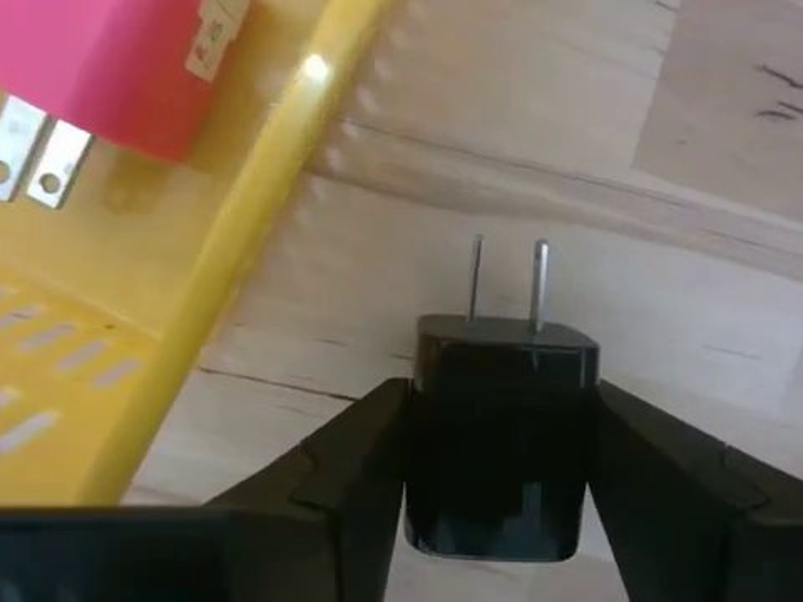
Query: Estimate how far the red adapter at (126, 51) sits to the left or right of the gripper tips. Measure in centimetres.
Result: 5.7 to the left
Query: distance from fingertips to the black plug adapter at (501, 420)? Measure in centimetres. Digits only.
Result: 1.6
